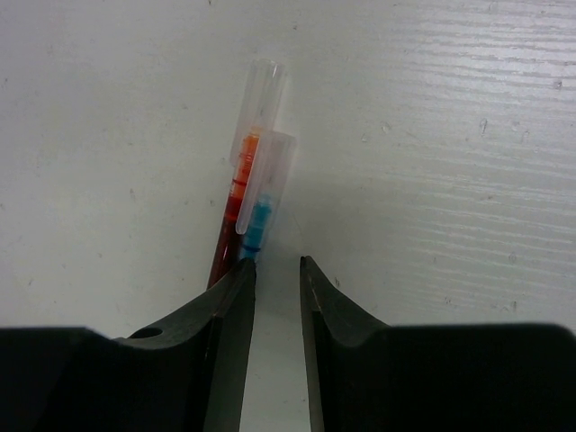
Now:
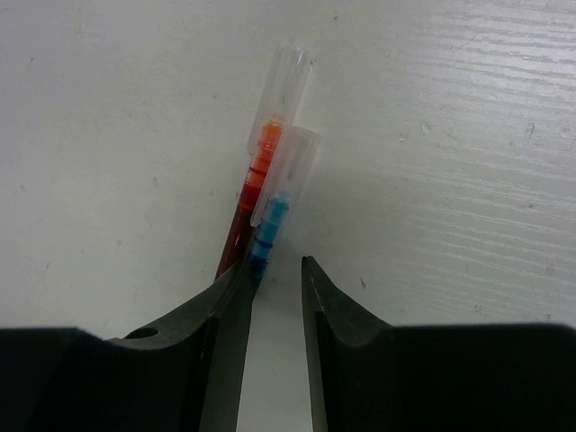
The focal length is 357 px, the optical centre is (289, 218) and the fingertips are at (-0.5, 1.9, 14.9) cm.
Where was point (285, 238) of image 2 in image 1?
[270, 241]
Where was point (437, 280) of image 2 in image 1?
[407, 274]
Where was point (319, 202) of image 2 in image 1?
[298, 205]
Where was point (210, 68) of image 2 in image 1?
[180, 81]
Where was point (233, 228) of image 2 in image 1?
[221, 240]
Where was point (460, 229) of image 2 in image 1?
[425, 223]
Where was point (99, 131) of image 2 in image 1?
[75, 147]
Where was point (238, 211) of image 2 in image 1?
[224, 223]
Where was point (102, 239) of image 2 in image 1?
[83, 253]
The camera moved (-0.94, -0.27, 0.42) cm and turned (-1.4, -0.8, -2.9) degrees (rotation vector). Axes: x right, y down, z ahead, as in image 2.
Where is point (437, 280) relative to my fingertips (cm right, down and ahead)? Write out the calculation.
Same point in image 1: (407, 274)
Lens distortion: small
Without the rotation = (407, 274) rotated by (1.4, 0.8, 2.9) degrees = (409, 271)
Shift in x = 409 − 437 = -28 px
Pixels from centre = 409 − 289 = 120 px
Depth = (focal length × move right − pixels from centre × move ahead) ÷ shift = (357 × (-0.94) − 120 × 0.42) ÷ (-28) = (-335.58 − 50.4) ÷ (-28) = -385.98 ÷ (-28) = 13.8 cm
Right of the camera = (x − centre x) × depth ÷ focal length = (437 − 289) × 13.8 ÷ 357 = 5.7 cm
Down from the camera = (y − centre y) × depth ÷ focal length = (280 − 218) × 13.8 ÷ 357 = 2.4 cm
Offset = (right, down, depth) − fingertips = (5.7, 2.4, 13.8) − (-0.5, 1.9, 14.9) = (6.2, 0.5, -1.1) cm
Between the fingers? no
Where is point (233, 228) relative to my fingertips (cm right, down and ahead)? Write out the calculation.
Same point in image 1: (221, 240)
Lens distortion: small
Without the rotation = (221, 240) rotated by (1.4, 0.8, 2.9) degrees = (225, 228)
Shift in x = 225 − 233 = -8 px, too small to triangulate
Depth by eye ≈ 15.3 cm
Right of the camera = (x − centre x) × depth ÷ focal length = (233 − 289) × 15.3 ÷ 357 = -2.4 cm
Down from the camera = (y − centre y) × depth ÷ focal length = (228 − 218) × 15.3 ÷ 357 = 0.4 cm
Offset = (right, down, depth) − fingertips = (-2.4, 0.4, 15.3) − (-0.5, 1.9, 14.9) = (-1.9, -1.5, 0.4) cm
Between the fingers? maybe
